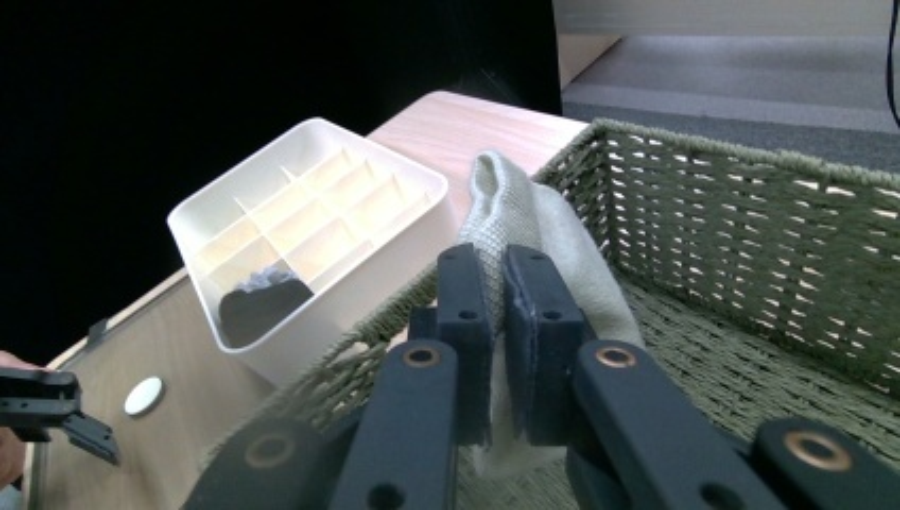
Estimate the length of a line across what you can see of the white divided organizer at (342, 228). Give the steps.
Real size ≈ 19.9 cm
Opposite edges: (205, 310), (422, 165)
Size in the image = √((422 - 205)² + (310 - 165)²) = 261 px
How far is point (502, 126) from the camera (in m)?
0.529
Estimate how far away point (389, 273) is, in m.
0.333
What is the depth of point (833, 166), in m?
0.180
